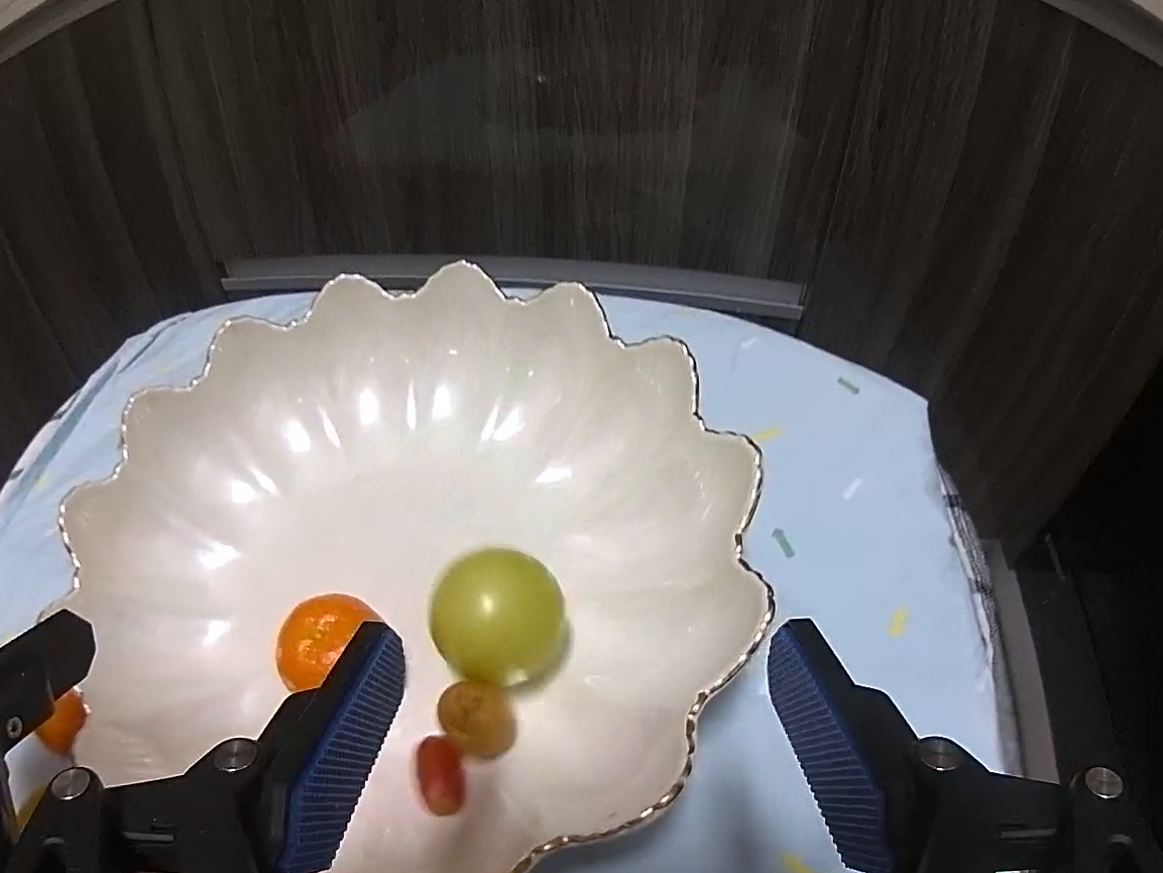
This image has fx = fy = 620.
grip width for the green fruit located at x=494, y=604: 4.6 cm.
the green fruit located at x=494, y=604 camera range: 20.0 cm.
